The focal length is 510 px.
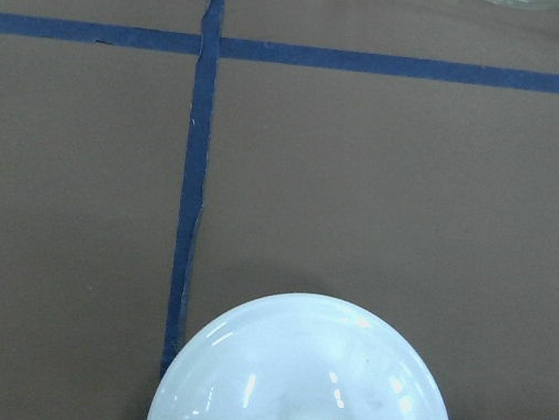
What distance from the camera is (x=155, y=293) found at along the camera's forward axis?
0.692 ft

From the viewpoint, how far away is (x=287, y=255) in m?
0.216

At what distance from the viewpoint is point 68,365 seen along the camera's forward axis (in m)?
0.203

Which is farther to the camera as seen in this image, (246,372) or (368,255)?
(368,255)

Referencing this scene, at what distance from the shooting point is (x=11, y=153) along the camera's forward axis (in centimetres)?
21.5

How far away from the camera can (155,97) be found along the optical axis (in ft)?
0.732

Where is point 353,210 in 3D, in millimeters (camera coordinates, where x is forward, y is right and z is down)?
(222, 32, 0)

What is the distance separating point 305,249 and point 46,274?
0.108 m

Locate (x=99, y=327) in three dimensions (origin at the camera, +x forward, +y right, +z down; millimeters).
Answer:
(207, -73, 47)

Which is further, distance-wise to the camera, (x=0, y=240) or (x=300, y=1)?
(x=300, y=1)

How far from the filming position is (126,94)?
0.730 feet

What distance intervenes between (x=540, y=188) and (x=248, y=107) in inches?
5.35

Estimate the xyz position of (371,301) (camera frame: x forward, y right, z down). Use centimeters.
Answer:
(21.6, 3.9, 3.9)

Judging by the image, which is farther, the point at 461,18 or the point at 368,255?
the point at 461,18

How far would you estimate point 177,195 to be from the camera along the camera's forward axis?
0.714 feet

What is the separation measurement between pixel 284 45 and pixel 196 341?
5.31 inches

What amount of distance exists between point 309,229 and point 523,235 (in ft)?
0.311

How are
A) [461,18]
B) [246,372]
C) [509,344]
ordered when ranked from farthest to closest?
[461,18], [509,344], [246,372]

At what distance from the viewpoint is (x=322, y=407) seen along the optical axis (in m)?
0.195

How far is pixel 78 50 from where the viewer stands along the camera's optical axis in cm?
22.4

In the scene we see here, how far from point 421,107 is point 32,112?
17.2 cm

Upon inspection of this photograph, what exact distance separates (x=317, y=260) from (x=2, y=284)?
0.130 meters

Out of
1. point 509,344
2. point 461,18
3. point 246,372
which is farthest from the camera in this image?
point 461,18
